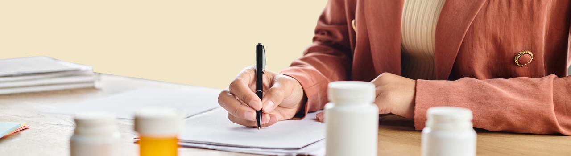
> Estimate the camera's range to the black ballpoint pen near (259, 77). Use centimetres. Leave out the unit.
105.2
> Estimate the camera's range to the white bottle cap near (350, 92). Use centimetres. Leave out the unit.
75.1
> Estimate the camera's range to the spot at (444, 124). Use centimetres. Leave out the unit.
75.9
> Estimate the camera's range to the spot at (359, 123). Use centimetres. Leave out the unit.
76.4
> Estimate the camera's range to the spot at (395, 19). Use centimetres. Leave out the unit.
124.2
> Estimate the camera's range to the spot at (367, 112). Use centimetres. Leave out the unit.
76.2
